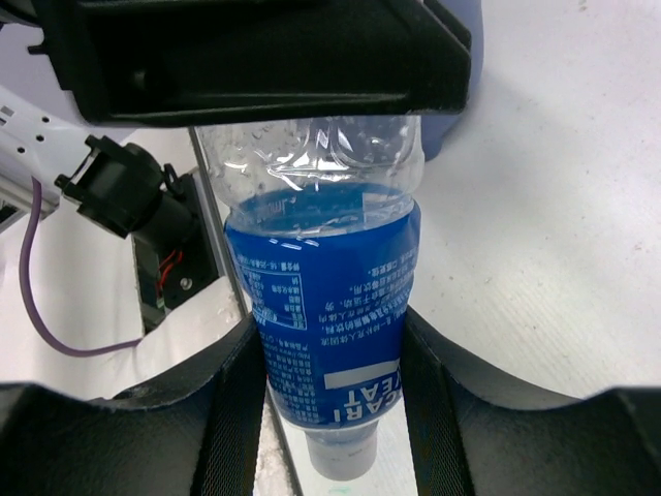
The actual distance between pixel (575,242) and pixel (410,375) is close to 10.1 inches.
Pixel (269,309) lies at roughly 4.5 inches from the camera.
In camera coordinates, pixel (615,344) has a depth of 10.6 inches.
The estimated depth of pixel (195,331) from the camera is 16.9 inches.
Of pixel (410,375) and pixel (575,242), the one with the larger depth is pixel (575,242).
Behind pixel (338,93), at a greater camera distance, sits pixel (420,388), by 1.0 inches.
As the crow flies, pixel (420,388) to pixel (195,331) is 14.7 inches.
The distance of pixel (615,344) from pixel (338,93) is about 11.1 inches.
